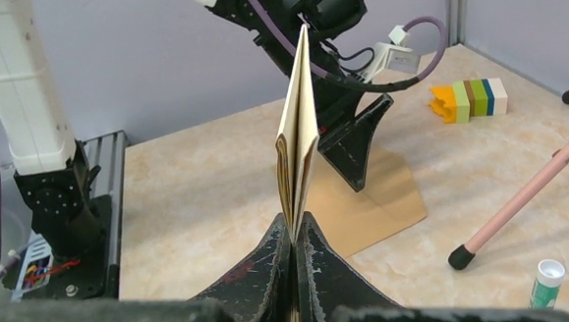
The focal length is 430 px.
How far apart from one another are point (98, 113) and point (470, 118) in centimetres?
66.3

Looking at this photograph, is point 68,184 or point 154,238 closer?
point 68,184

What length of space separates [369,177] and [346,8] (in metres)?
0.236

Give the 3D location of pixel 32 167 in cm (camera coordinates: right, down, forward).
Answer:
(-27.7, 0.7, 48.2)

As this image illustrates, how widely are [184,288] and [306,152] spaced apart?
44.4 centimetres

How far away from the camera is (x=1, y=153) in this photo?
2.632ft

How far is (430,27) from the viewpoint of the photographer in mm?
910

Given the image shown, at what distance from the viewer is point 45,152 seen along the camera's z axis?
481 millimetres

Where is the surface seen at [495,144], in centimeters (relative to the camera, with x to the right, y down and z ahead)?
(30.6, -2.3, 59.8)

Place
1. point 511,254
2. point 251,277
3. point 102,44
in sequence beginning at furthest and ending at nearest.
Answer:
1. point 102,44
2. point 511,254
3. point 251,277

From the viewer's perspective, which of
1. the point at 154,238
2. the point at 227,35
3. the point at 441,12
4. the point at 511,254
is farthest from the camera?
the point at 441,12

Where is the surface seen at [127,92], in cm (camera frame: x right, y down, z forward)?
(-29.3, -12.8, 81.2)

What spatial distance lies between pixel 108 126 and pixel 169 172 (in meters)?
0.218

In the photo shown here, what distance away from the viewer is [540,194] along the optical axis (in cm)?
50.4

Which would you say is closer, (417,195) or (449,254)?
(449,254)

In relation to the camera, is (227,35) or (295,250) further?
(227,35)

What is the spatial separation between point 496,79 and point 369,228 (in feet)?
1.189

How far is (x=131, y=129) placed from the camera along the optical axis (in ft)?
2.793

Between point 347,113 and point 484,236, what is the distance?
0.651ft

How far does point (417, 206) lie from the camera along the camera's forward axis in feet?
1.737

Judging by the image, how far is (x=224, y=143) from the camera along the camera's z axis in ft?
2.428

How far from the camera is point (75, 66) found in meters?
0.761

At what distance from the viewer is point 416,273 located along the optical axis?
453mm
